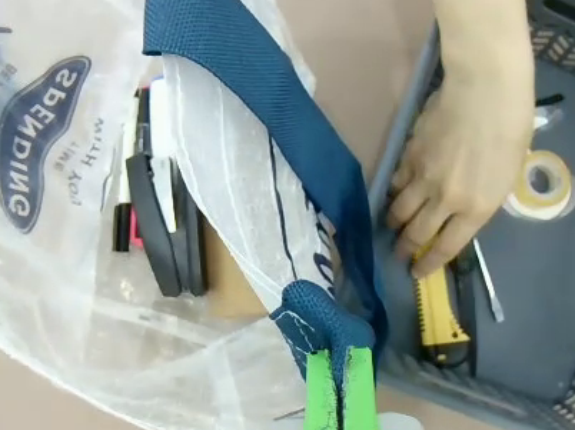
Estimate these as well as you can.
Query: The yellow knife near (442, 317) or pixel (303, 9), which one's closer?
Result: The yellow knife near (442, 317)
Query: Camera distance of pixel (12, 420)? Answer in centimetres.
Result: 42.1 centimetres
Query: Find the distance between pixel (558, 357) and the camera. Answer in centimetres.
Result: 37.6 centimetres
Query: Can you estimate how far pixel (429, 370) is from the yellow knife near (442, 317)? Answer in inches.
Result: 1.7 inches
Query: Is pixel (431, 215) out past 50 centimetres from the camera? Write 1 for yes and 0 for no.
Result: 0
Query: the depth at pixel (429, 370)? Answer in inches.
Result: 14.5 inches
